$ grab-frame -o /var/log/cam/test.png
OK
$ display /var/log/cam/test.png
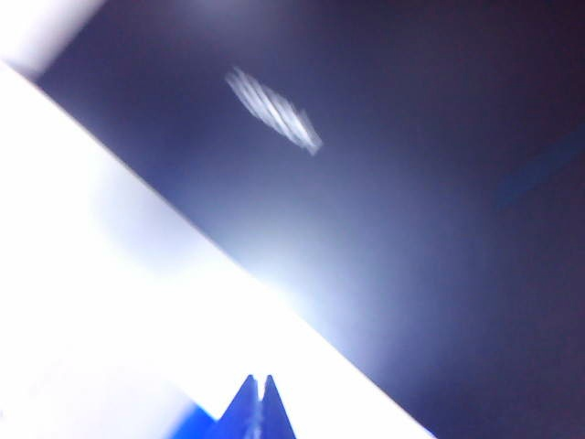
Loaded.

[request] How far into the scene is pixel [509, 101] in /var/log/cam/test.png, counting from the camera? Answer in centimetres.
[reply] around 18.7 cm
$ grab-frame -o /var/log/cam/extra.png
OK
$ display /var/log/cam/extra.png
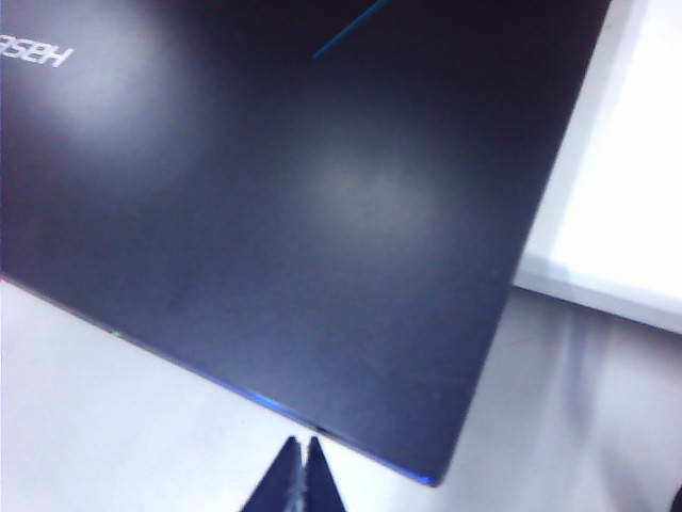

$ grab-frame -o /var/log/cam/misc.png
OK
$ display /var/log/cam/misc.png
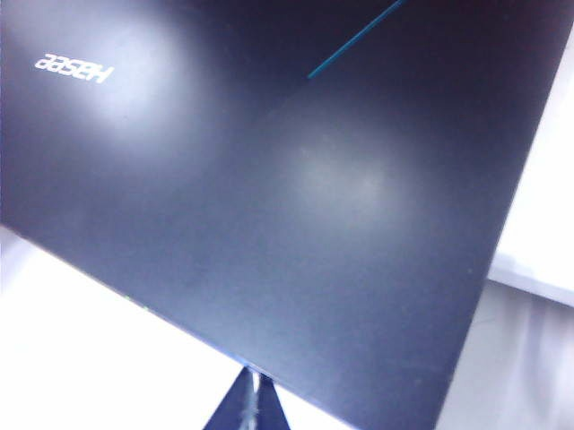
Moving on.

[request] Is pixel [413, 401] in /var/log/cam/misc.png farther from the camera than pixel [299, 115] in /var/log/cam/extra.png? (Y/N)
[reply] N
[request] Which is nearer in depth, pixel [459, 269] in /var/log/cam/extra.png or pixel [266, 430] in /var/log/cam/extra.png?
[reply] pixel [459, 269] in /var/log/cam/extra.png
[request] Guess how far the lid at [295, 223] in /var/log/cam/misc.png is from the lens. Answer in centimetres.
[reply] around 11.2 cm
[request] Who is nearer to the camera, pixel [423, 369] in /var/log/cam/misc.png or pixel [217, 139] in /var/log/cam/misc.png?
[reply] pixel [423, 369] in /var/log/cam/misc.png
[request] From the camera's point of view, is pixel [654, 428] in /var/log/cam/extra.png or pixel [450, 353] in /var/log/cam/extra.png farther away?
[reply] pixel [654, 428] in /var/log/cam/extra.png
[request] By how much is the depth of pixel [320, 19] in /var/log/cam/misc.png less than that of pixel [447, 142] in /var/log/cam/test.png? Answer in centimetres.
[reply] 2.9 cm
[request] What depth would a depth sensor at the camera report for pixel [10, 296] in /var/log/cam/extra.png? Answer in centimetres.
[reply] around 20.6 cm
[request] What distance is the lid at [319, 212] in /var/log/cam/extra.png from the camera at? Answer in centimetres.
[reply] around 11.4 cm
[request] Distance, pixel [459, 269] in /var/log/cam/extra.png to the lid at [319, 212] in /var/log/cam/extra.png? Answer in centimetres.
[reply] around 3.5 cm
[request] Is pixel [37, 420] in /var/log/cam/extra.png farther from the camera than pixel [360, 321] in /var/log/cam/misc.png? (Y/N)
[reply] Y
